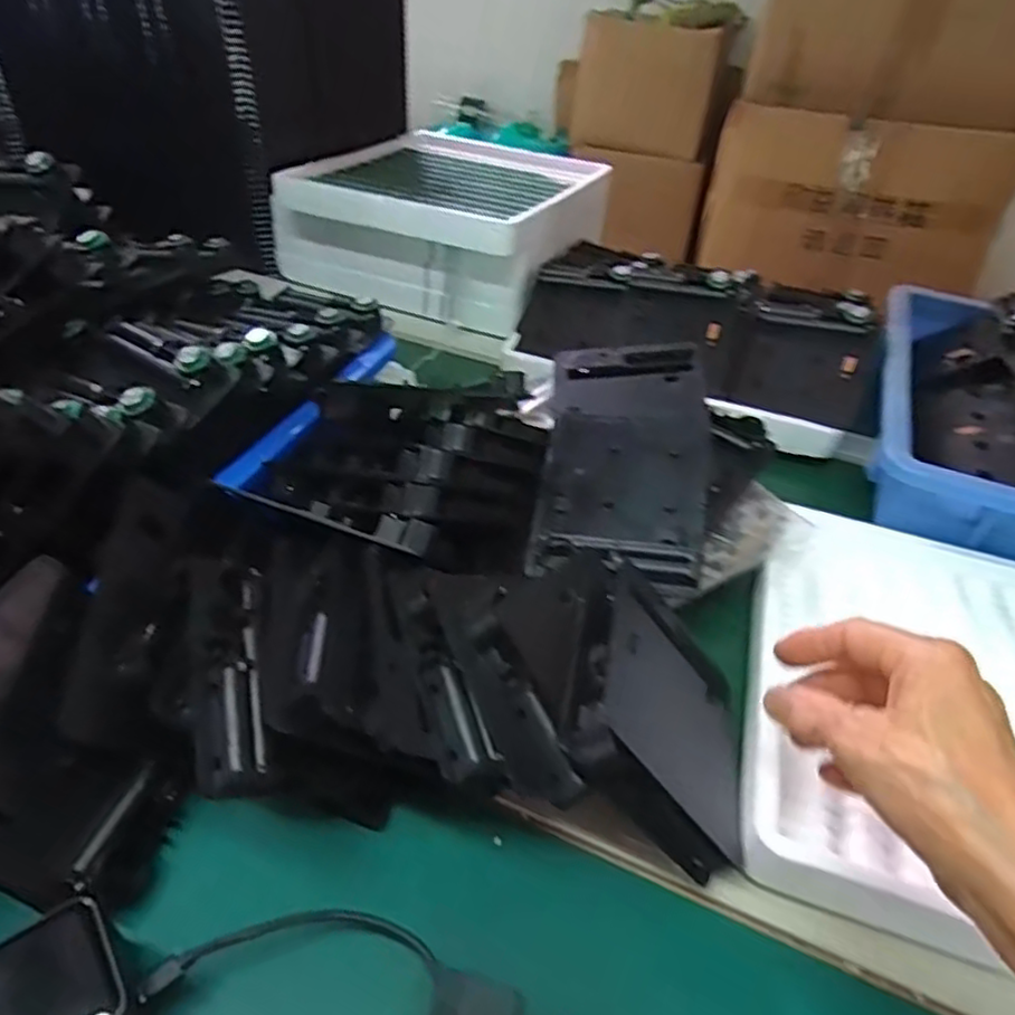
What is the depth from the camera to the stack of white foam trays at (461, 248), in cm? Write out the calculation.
Opposite edges: (270, 180), (598, 240)
True span parallel to the image plane ~ 40.4 cm
Apparent span = sqrt((598 - 270)**2 + (240 - 180)**2) = 333 px
Focal length ~ 710 px
Depth = focal length * true span / apparent span = 710 * 40.4 / 333 = 86.1 cm
